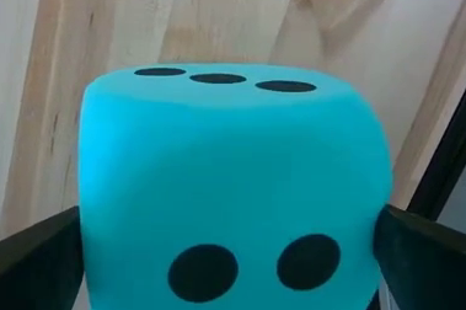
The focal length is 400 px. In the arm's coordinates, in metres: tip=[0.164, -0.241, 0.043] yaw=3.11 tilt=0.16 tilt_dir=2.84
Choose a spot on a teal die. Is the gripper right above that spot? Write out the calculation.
Teal die: at (229, 246)
Spot straight below the gripper: (233, 219)
Gap right in the picture ≈ -0.004 m
Gap up in the picture ≈ 0.003 m
Picture right, in the arm's axes = (cos(yaw), sin(yaw)) = (cos(3.11), sin(3.11)) = (-1.000, 0.032)
Picture up, in the arm's axes = (-sin(yaw), cos(yaw)) = (-0.032, -1.000)
Move = gap right × picture right + gap up × picture up = -0.004 × (-1.000, 0.032) + 0.003 × (-0.032, -1.000) = (0.004, -0.003) m
Target = tip + move = (0.164, -0.241) + (0.004, -0.003) = (0.168, -0.244) m
Distance to move = √(0.004² + (-0.003)²) = 0.005 m
Lined up (within 0.02 m)? 0.005 < 0.02, so yes
